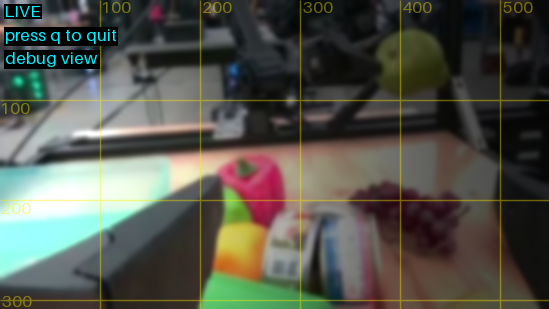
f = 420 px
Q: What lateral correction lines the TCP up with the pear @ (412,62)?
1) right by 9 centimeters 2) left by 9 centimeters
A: 1
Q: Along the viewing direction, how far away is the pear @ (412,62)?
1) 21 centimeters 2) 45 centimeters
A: 2
